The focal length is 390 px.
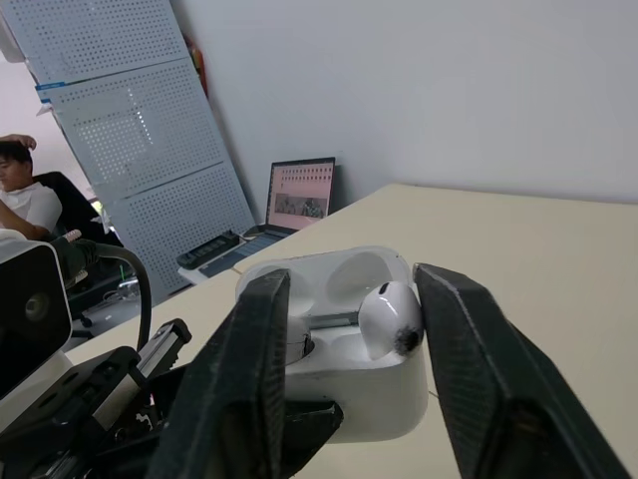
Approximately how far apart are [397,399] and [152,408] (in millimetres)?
97

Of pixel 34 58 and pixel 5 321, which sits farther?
pixel 34 58

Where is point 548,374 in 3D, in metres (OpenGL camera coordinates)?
(0.036, -0.021, -0.062)

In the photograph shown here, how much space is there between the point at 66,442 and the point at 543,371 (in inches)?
5.01

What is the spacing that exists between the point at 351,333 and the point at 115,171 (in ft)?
4.10

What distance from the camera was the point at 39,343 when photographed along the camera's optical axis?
0.13 meters

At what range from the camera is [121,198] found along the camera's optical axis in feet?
3.89

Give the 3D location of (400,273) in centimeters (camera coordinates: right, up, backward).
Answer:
(2.2, -0.9, -10.8)

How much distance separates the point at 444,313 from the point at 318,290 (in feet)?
0.15

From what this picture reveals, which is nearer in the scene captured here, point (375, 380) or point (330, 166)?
point (375, 380)

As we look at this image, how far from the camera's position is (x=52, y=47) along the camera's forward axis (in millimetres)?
1038

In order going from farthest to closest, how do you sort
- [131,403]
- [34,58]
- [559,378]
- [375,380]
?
1. [34,58]
2. [131,403]
3. [375,380]
4. [559,378]

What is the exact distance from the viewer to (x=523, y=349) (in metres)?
0.06

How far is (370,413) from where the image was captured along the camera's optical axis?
107 mm

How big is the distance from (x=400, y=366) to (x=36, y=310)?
0.395 ft

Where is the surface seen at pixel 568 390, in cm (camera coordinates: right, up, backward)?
(3.9, -2.3, -6.1)

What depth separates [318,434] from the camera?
10.4cm

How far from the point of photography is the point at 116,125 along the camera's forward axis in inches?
45.18

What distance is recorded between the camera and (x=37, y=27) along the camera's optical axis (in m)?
1.02

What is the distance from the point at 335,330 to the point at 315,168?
3.224ft

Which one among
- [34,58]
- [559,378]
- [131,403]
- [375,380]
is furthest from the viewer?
[34,58]

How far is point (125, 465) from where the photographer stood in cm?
11.7

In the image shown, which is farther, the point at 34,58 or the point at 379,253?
the point at 34,58
